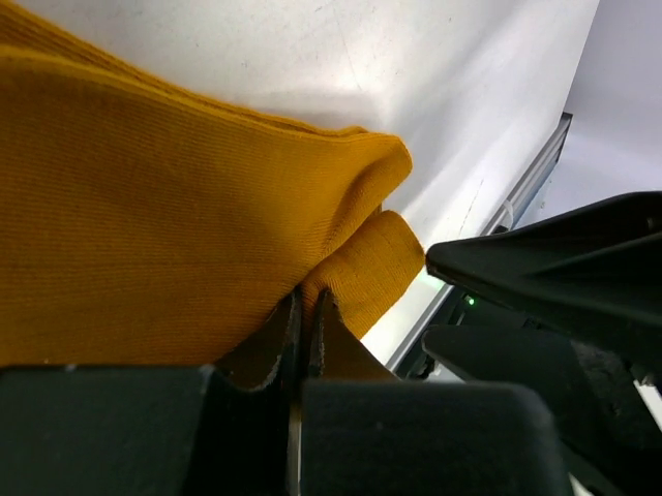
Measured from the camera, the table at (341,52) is 5 inches away.
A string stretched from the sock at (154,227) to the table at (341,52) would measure 3 inches.
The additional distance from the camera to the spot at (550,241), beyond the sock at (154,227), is 2 inches.
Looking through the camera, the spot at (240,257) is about 5 inches away.
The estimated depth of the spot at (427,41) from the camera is 6 inches.
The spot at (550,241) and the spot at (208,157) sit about 5 inches from each other.
